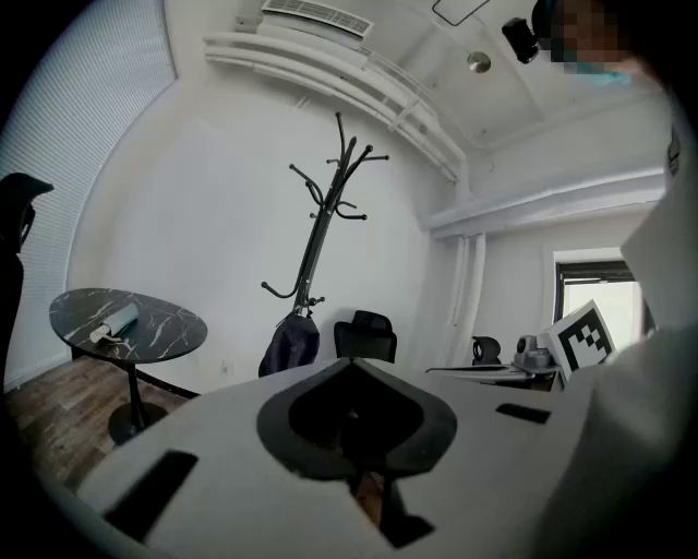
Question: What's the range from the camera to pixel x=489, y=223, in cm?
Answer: That's 113 cm.

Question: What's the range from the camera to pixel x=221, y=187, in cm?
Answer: That's 89 cm.

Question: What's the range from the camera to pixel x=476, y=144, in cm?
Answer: That's 131 cm.

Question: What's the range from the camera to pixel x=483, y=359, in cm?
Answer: That's 76 cm.

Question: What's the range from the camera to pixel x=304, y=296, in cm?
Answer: That's 50 cm.

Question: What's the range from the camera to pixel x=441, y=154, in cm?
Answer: That's 140 cm.

